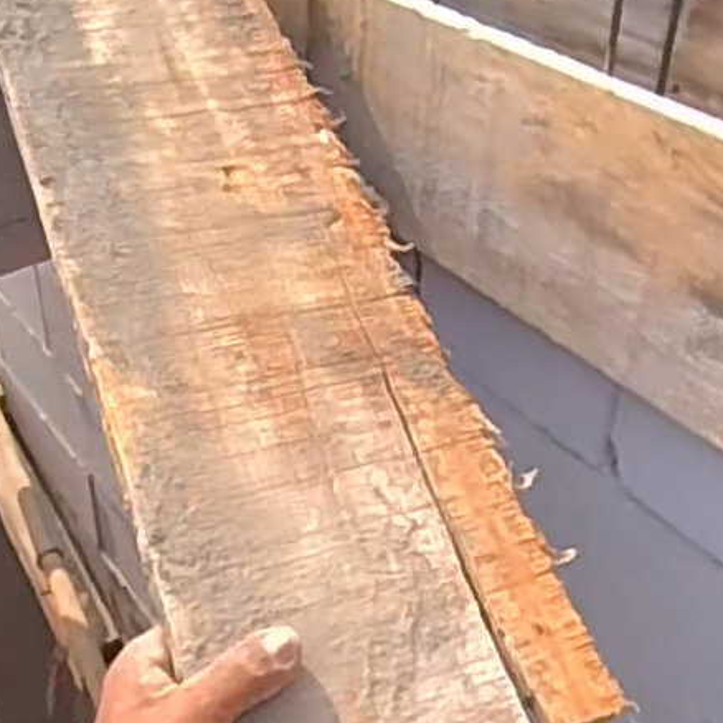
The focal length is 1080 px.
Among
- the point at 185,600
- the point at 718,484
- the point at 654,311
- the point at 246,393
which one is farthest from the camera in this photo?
the point at 718,484

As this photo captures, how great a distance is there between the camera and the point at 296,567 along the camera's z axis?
0.48 metres

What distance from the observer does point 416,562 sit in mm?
500

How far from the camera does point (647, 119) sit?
572mm

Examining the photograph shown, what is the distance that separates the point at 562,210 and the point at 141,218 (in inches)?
9.93

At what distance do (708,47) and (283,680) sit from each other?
0.44m

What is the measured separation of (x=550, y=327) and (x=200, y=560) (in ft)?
1.02

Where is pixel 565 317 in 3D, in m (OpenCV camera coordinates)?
(0.127, -0.028, 0.681)

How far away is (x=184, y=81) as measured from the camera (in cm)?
61.8

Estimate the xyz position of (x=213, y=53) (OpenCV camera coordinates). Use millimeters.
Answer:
(-89, -186, 635)

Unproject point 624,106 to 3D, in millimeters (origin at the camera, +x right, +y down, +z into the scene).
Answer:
(142, -138, 580)

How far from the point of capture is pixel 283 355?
53.8 cm

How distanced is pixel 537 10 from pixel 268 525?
0.42 metres

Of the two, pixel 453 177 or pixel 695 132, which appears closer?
pixel 695 132

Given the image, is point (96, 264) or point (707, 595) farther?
point (707, 595)

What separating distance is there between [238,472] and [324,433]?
0.05 meters

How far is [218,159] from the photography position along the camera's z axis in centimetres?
59.2

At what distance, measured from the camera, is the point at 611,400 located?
72.4cm

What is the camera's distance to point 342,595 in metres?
0.48

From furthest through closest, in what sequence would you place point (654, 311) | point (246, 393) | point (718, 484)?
point (718, 484) > point (654, 311) > point (246, 393)

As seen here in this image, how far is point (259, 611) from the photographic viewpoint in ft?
1.54

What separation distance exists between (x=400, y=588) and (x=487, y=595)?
4.2cm

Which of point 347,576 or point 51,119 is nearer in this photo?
point 347,576
